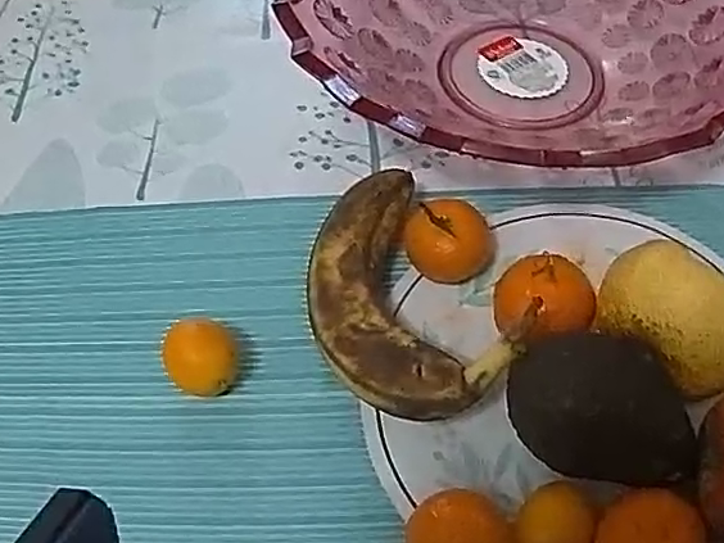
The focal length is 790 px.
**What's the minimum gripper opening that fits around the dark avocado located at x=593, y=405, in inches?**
The span of the dark avocado located at x=593, y=405 from edge to edge is 2.7 in.

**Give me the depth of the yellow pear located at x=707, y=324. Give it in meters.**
The depth of the yellow pear located at x=707, y=324 is 0.297 m.

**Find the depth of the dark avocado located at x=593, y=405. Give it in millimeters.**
The dark avocado located at x=593, y=405 sits 287 mm from the camera.

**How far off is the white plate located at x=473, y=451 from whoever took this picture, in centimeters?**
The estimated depth of the white plate located at x=473, y=451 from the camera is 32.9 cm.

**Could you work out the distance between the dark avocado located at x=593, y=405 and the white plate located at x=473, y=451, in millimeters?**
A straight line from the dark avocado located at x=593, y=405 to the white plate located at x=473, y=451 would be 65 mm long.

